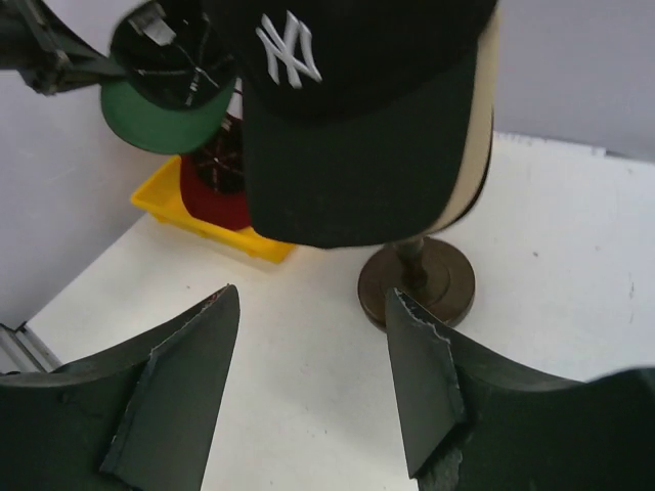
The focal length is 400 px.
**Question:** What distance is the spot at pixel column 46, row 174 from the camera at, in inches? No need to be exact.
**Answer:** 28 in

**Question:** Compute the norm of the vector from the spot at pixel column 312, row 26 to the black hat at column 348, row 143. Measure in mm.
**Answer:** 62 mm

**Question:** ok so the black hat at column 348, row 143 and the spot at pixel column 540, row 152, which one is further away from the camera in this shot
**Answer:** the spot at pixel column 540, row 152

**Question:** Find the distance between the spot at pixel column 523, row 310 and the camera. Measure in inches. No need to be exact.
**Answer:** 19 in

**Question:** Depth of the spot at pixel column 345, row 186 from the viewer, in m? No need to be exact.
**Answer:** 0.23 m

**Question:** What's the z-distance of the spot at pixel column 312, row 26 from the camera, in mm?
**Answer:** 191 mm

